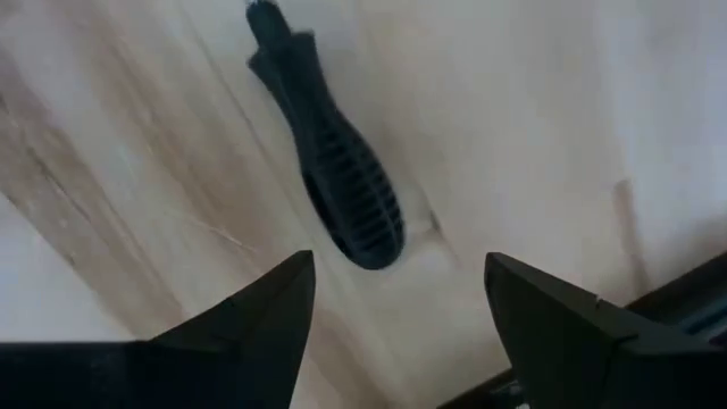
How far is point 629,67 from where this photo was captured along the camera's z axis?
0.154 m

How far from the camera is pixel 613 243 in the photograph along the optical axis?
180 millimetres

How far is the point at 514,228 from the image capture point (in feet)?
0.546

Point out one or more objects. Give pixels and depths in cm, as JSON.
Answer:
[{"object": "black-handled screwdriver", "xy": [340, 186], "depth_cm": 12.3}]

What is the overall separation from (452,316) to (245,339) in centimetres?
13.3

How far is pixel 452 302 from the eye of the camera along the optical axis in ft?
0.564

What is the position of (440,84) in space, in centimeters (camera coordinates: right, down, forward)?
(2.8, -4.7, 14.1)

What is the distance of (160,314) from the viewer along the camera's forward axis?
14.8 cm

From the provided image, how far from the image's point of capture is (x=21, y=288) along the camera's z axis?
135mm

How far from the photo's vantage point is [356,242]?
0.128 meters

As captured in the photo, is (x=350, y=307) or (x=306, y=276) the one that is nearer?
(x=306, y=276)

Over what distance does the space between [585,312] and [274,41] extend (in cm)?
10.8

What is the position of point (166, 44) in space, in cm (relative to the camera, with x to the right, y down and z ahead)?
(-6.7, -5.3, 12.1)

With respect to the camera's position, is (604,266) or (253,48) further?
(604,266)

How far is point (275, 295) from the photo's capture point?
75 mm

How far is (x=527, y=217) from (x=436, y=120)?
2.47 inches

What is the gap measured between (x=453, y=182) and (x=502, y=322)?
0.236ft

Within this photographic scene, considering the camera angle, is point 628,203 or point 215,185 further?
point 628,203
